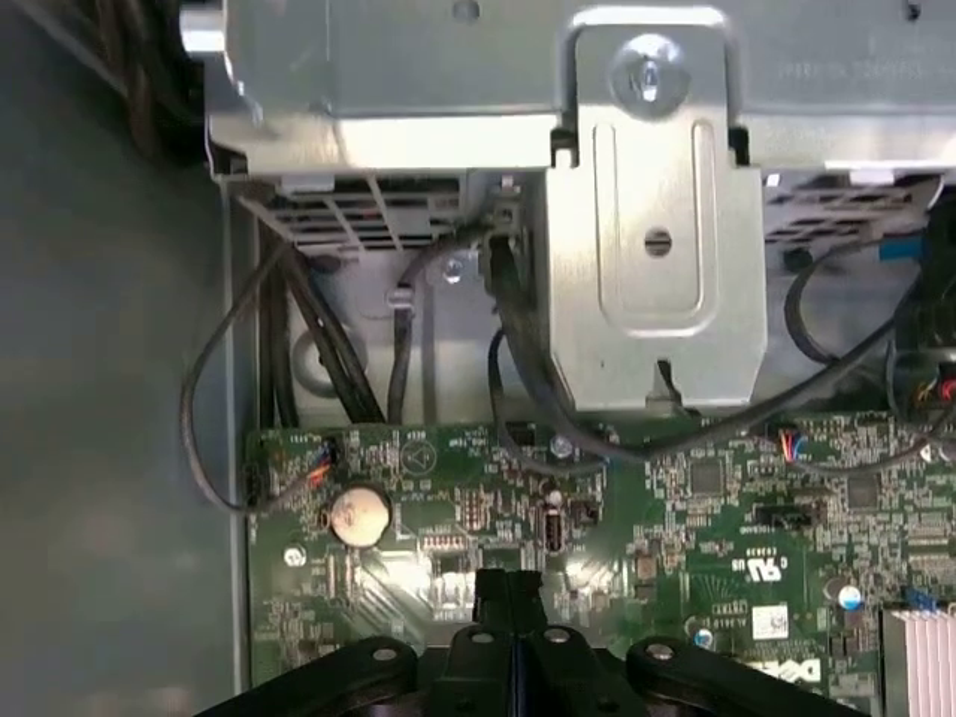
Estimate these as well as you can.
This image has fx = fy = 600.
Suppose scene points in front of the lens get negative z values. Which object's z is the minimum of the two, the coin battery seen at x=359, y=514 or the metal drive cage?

the coin battery

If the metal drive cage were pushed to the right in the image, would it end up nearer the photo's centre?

no

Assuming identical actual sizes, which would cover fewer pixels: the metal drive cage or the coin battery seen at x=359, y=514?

the coin battery

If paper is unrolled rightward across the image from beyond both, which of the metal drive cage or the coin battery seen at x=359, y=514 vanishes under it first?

the coin battery

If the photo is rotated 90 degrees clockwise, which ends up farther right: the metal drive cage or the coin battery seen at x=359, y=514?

the metal drive cage

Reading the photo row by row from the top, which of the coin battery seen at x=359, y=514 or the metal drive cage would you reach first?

the metal drive cage

